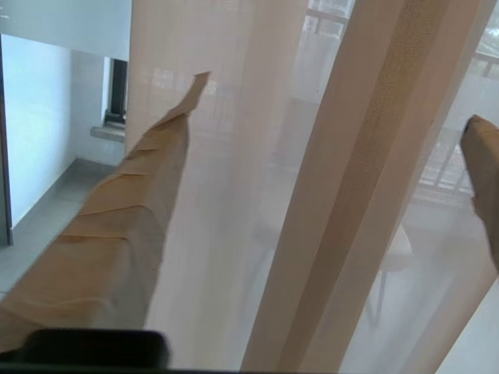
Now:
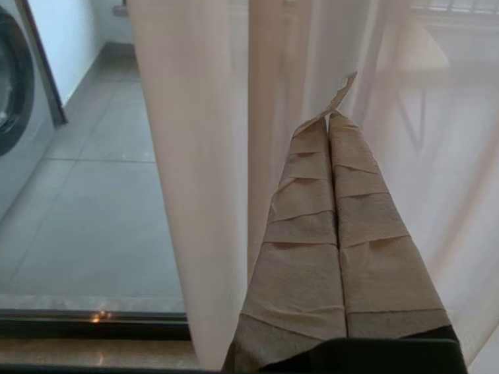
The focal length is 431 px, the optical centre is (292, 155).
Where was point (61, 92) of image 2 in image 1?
[13, 213]
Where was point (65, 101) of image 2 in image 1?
[16, 222]
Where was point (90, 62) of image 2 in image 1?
[53, 180]
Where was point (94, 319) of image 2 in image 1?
out of view
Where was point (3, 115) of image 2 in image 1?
out of view
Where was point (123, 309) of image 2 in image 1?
out of view
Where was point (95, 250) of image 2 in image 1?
out of view
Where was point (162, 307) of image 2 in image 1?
out of view
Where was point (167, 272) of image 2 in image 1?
out of view
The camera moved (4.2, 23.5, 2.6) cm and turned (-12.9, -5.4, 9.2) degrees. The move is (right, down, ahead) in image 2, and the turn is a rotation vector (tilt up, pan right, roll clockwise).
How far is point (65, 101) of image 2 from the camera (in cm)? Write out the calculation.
In image 1: (16, 222)
Lens distortion: small
Without the rotation = (16, 222) rotated by (12.9, 5.4, -9.2) degrees = (80, 161)
Disparity in y = 161 − 101 = 60 px
Pixels from centre = 161 − 155 = 6 px
Depth = (focal length × move down − pixels from centre × move ahead) ÷ disparity = (431 × 23.5 − 6 × 2.6) ÷ 60 = (10128.5 − 15.6) ÷ 60 = 10112.9 ÷ 60 = 168.5 cm
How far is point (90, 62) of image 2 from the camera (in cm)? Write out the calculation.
In image 1: (53, 180)
Lens distortion: small
Without the rotation = (53, 180) rotated by (12.9, 5.4, -9.2) degrees = (102, 117)
Disparity in y = 117 − 62 = 55 px
Pixels from centre = 117 − 155 = -38 px
Depth = (focal length × move down − pixels from centre × move ahead) ÷ disparity = (431 × 23.5 − (-38) × 2.6) ÷ 55 = (10128.5 − (-98.8)) ÷ 55 = 10227.3 ÷ 55 = 186.0 cm
